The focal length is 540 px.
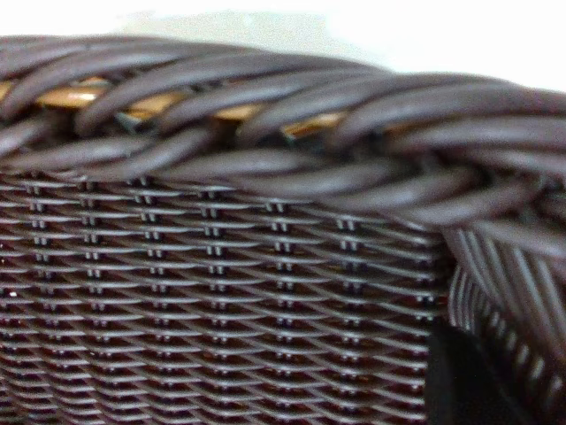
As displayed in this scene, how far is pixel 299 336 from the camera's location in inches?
6.00

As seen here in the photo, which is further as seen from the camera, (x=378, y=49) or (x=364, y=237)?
(x=378, y=49)

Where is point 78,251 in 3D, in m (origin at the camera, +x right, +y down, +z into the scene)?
(-0.059, 0.010, 0.159)

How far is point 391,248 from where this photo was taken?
0.454ft

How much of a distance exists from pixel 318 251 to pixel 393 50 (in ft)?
0.313

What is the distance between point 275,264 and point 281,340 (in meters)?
0.023

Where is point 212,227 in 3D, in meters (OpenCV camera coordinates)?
(-0.018, 0.003, 0.148)

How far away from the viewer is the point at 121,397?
174mm

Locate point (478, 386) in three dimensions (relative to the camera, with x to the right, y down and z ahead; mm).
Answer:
(36, 30, 97)

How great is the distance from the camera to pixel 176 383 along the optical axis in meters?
0.170

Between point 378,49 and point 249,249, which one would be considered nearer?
point 249,249

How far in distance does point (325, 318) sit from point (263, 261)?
0.024 metres

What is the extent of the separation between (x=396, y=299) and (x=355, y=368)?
0.075ft

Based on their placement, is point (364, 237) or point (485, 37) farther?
point (485, 37)

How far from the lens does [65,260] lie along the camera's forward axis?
161 mm

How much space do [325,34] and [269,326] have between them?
0.116m

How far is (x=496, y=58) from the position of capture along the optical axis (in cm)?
18.8

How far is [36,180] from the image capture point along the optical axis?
0.153 metres

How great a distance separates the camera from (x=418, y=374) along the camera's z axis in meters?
0.147

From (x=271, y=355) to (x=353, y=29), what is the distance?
4.85 inches

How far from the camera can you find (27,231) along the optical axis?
0.160m
